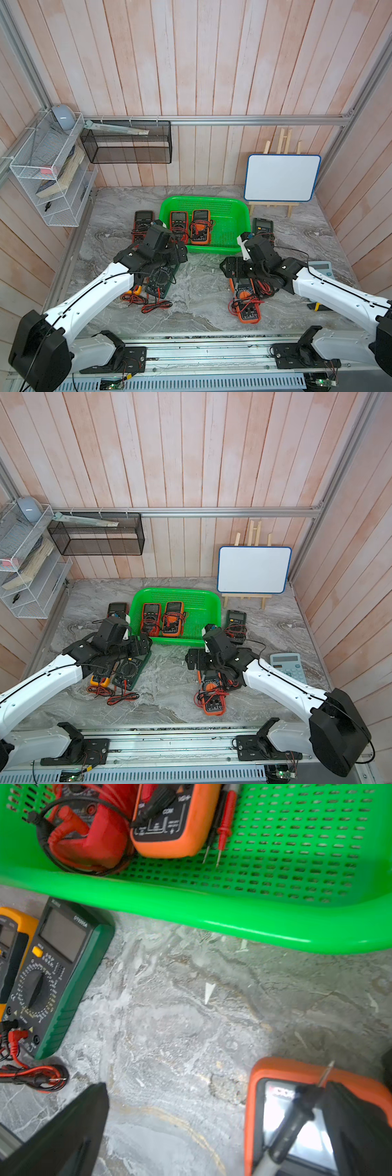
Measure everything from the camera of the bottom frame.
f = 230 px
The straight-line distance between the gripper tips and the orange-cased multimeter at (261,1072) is 59mm.
